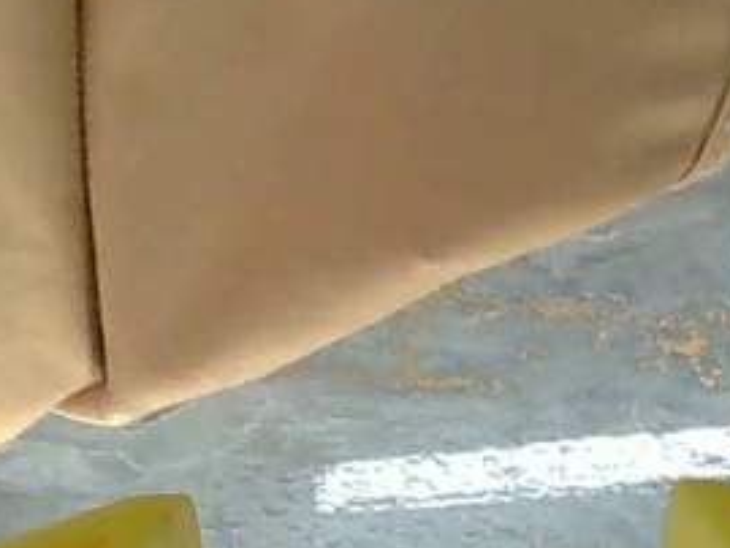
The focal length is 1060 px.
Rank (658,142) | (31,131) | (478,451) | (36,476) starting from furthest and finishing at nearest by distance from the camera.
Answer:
(36,476) > (478,451) > (31,131) > (658,142)

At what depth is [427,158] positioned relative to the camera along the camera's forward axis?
0.524 ft

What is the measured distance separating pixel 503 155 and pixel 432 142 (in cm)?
1.1

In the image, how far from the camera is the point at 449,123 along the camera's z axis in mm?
157

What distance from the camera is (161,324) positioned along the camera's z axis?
7.16 inches

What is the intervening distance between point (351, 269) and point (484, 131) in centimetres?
3.1

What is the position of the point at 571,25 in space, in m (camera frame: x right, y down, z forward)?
(0.029, -0.035, 0.147)

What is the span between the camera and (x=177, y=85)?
0.561 ft

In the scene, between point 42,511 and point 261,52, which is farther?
point 42,511

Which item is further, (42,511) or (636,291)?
(42,511)

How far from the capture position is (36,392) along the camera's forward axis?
7.56 inches

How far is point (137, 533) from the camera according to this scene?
0.086 metres

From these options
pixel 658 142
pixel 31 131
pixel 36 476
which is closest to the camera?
pixel 658 142

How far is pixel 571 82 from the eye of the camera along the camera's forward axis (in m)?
0.149

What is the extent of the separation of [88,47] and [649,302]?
0.331 feet

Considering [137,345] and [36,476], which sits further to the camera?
[36,476]

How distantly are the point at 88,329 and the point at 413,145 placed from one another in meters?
0.067

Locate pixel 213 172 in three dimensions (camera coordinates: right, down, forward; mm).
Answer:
(-25, -17, 174)

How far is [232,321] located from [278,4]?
0.053m

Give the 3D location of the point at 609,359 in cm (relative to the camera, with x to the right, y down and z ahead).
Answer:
(4.1, 1.4, 18.0)

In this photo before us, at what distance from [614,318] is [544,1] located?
0.057m

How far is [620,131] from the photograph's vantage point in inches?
5.88

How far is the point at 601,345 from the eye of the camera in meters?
0.180
